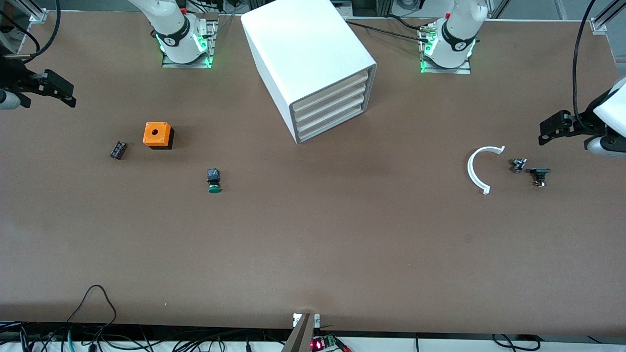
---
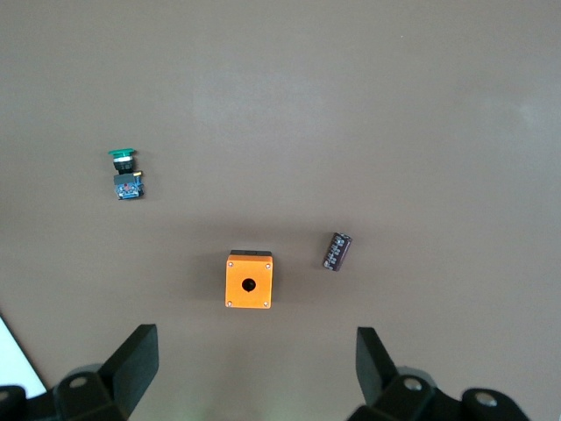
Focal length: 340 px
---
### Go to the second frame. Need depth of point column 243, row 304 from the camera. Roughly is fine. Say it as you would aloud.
fifty-four centimetres

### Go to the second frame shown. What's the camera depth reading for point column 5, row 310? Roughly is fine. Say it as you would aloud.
fifty-nine centimetres

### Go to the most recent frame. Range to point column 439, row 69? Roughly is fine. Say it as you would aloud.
fifty-five centimetres

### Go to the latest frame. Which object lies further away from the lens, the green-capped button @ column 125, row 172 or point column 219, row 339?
point column 219, row 339

